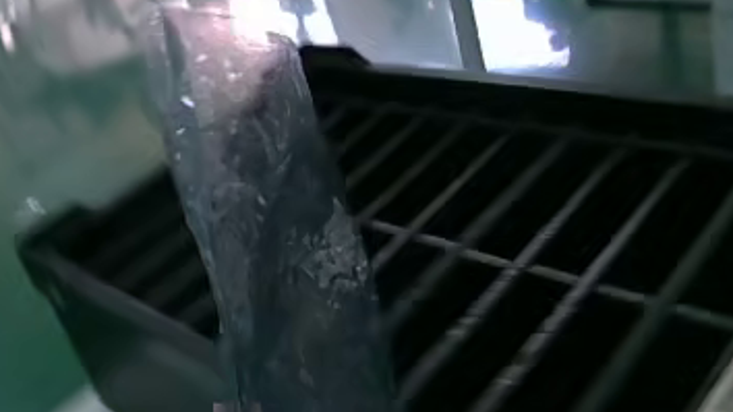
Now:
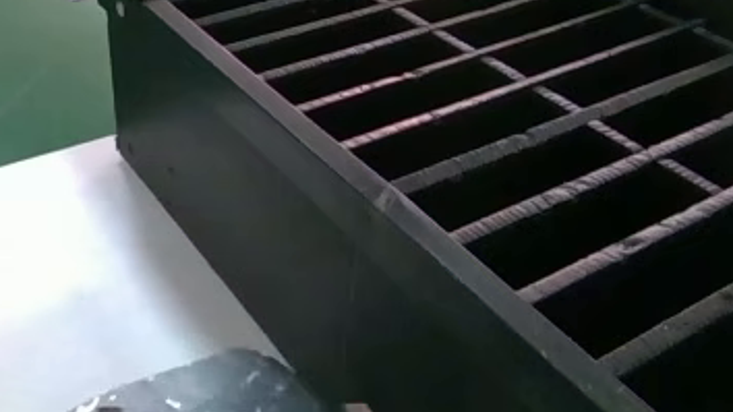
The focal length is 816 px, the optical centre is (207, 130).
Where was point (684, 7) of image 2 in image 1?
[510, 107]
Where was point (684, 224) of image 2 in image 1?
[558, 325]
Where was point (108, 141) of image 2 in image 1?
[92, 396]
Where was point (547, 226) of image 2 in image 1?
[456, 367]
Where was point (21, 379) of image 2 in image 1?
out of view
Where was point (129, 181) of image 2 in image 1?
out of view
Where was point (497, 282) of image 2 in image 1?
out of view
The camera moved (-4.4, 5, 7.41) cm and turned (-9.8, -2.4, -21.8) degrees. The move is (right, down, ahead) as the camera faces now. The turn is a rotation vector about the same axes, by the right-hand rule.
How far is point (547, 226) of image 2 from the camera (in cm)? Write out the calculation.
Same point in image 1: (456, 367)
Lens distortion: small
With the camera's turn undone = (456, 367) rotated by (9.8, 2.4, 21.8) degrees = (404, 305)
Parallax in x = 404 - 547 = -143 px
Pixels from centre = 404 - 207 = 197 px
Depth = (focal length × move right - pixels from centre × move ahead) / parallax = (816 × (-4.4) - 197 × 7.41) / (-143) = (-3590.4 - 1459.77) / (-143) = -5050.17 / (-143) = 35.3 cm
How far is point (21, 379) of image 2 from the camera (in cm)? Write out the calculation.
Same point in image 1: out of view, so can't triangulate
Depth by eye ≈ 42.9 cm
